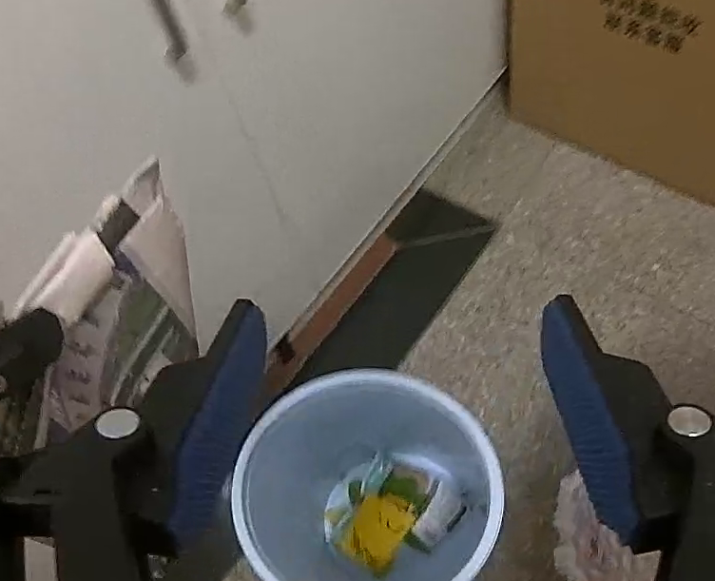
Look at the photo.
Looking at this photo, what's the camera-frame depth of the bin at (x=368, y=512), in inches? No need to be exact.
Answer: Close to 27 in.
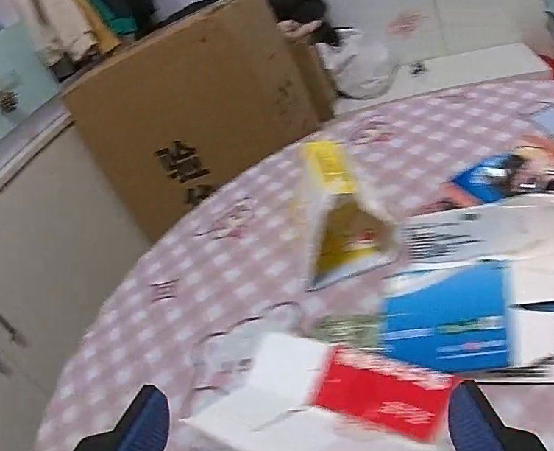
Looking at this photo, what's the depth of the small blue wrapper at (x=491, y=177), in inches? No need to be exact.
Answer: Close to 10 in.
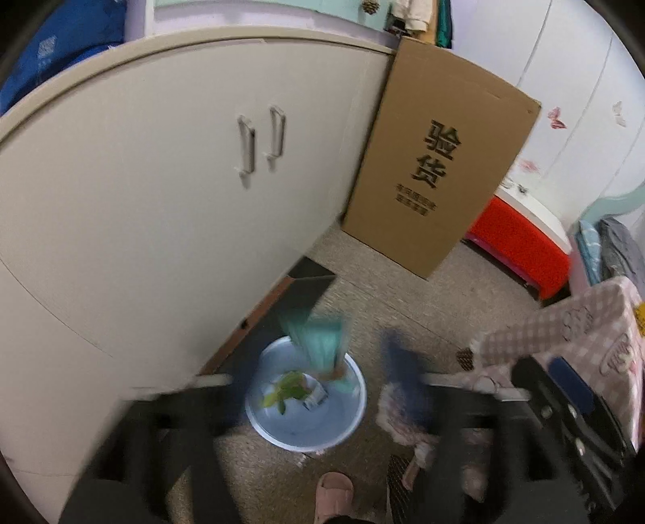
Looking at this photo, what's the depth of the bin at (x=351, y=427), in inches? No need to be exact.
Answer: Close to 16 in.
